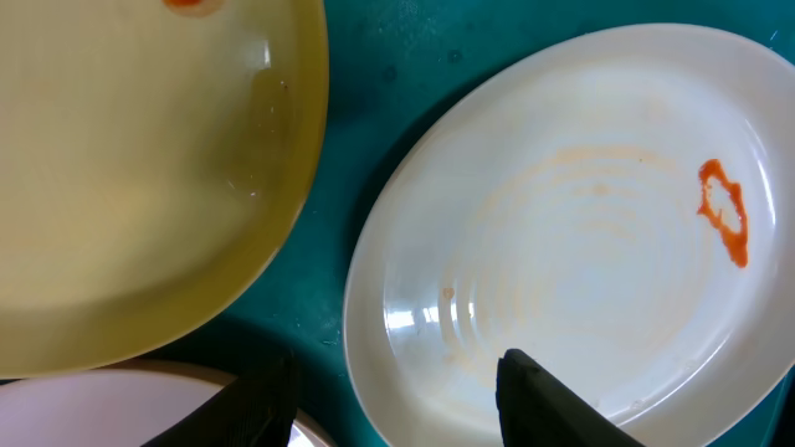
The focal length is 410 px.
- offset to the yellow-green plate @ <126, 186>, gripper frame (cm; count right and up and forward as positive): (-8.2, +2.9, +4.3)
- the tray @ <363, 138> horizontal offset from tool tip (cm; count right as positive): -1.1
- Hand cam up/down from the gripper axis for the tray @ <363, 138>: up
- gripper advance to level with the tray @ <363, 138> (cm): 6.1
